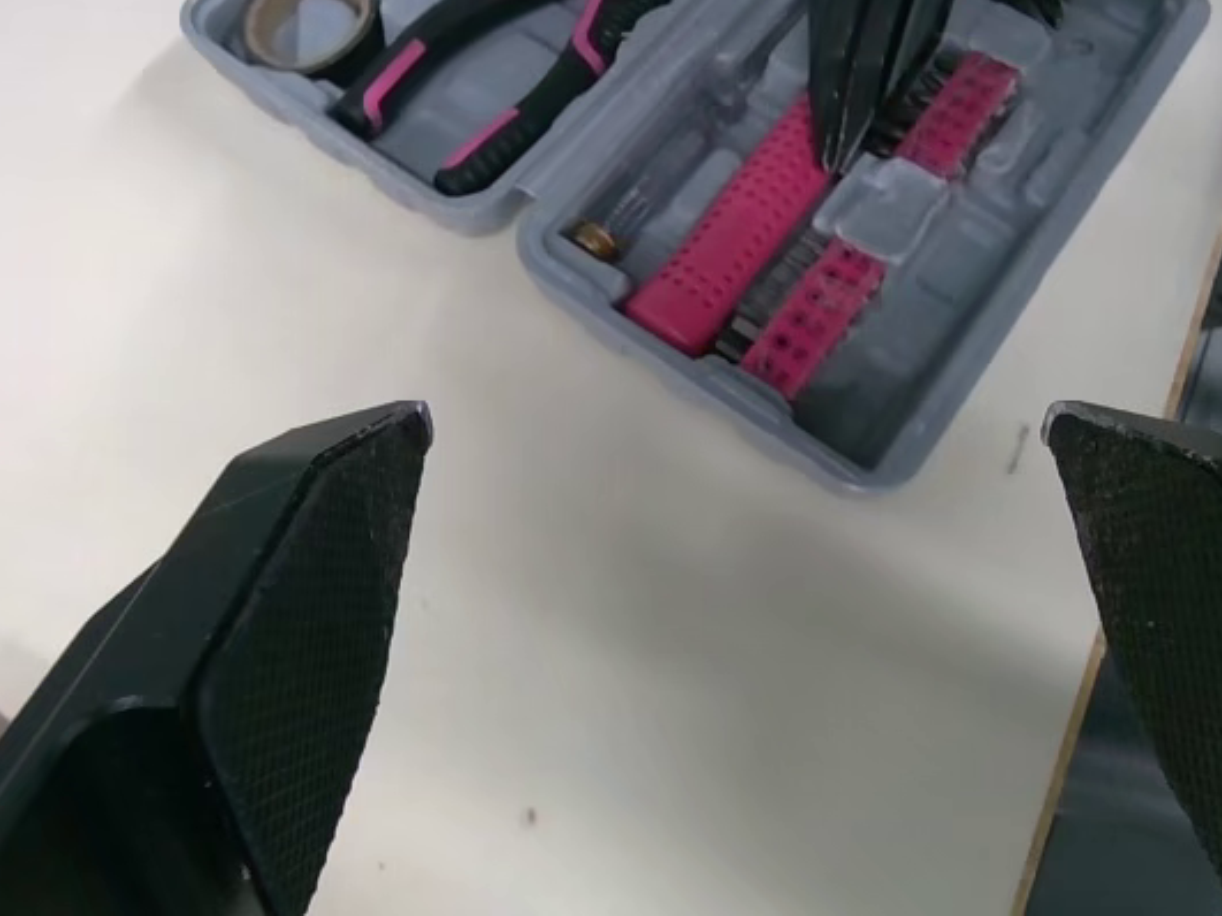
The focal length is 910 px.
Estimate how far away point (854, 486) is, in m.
0.22
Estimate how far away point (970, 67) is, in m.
0.27
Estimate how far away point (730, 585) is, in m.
0.22
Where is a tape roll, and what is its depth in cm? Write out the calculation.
Position in the image: (272, 12)
Edge pixels: (248, 4), (384, 38)
Span in pixels = sqrt((384 - 248)**2 + (38 - 4)**2) = 140 px
Actual span ~ 4.2 cm
Depth = focal length * actual span / span in pixels = 910 * 4.2 / 140 = 27.3 cm
